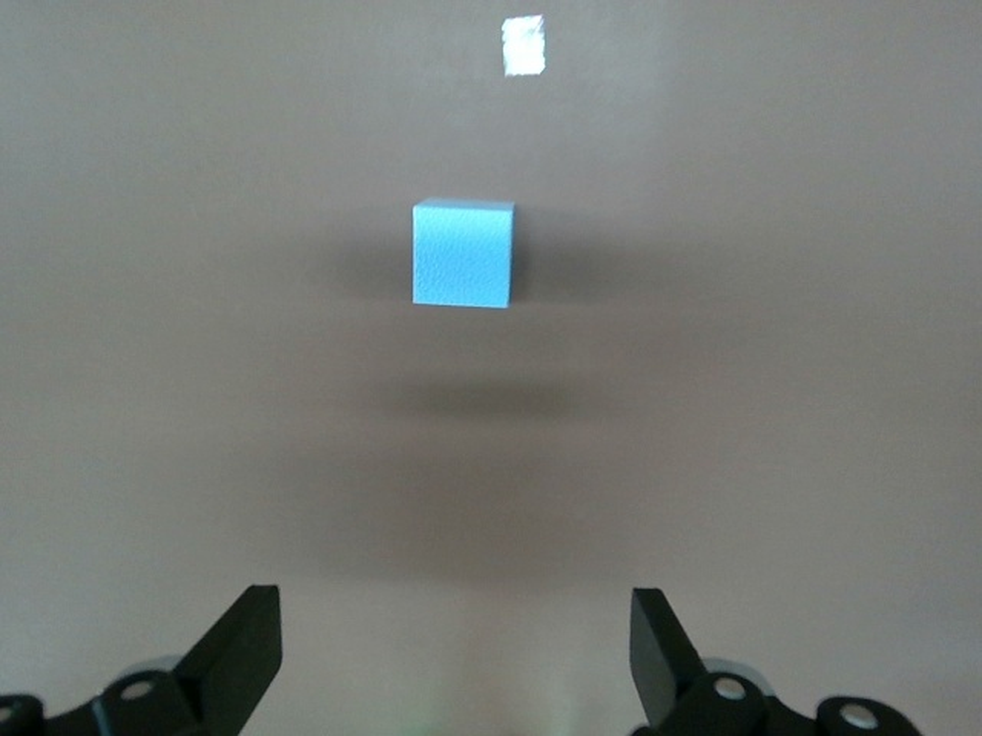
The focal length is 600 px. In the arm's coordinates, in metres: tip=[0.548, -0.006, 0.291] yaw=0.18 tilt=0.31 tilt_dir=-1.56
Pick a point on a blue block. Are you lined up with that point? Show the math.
Blue block: at (462, 236)
Where the gripper would land: (501, 305)
Gap right in the picture ~ -0.020 m
Gap up in the picture ~ 0.058 m
Picture right, in the arm's axes = (cos(yaw), sin(yaw)) = (cos(0.18), sin(0.18)) = (0.984, 0.179)
Picture up, in the arm's axes = (-sin(yaw), cos(yaw)) = (-0.179, 0.984)
Move = gap right * picture right + gap up * picture up = -0.020 * (0.984, 0.179) + 0.058 * (-0.179, 0.984) = (-0.030, 0.053) m
Goal = tip + move = (0.548, -0.006) + (-0.030, 0.053) = (0.518, 0.047) m
Distance to move = sqrt((-0.030)**2 + 0.053**2) = 0.061 m
Lined up (within 0.02 m)? 0.061 >= 0.02, so no
